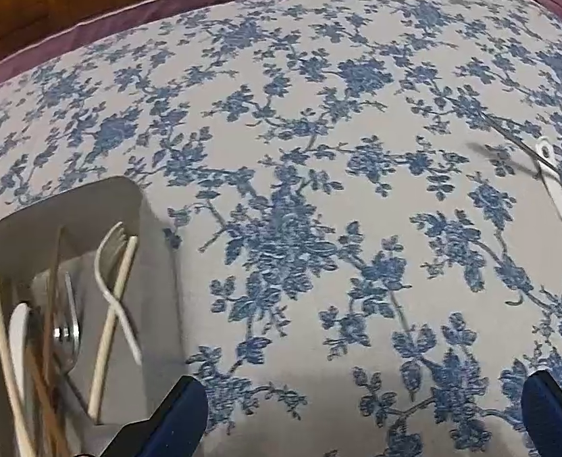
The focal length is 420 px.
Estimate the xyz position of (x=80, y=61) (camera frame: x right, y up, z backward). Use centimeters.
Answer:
(-28.3, 22.8, -49.1)

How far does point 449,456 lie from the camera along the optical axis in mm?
152

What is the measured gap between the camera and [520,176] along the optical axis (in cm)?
25.3

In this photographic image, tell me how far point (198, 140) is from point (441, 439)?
10.40 inches

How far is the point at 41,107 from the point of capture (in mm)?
418

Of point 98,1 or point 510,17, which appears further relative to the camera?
point 98,1

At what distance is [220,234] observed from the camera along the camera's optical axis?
0.830 feet

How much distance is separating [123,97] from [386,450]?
387mm

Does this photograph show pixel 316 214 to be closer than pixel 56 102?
Yes

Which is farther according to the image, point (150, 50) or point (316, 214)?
point (150, 50)

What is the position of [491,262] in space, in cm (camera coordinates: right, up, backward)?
(11.8, -1.8, -21.3)

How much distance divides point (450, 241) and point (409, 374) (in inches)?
3.40

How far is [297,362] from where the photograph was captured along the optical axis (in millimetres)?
194

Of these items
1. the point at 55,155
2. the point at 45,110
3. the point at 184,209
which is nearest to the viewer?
the point at 184,209

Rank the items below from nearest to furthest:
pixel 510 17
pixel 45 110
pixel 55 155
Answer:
pixel 55 155
pixel 45 110
pixel 510 17

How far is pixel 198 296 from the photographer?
0.226 metres

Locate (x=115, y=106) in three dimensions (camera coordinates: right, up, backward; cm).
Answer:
(-16.9, 12.1, -38.1)

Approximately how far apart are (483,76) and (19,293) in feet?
1.379

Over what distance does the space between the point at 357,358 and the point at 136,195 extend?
145 millimetres

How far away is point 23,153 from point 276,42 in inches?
11.37

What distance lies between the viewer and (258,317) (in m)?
0.213

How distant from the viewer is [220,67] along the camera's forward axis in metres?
0.397

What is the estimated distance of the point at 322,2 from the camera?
49.4cm
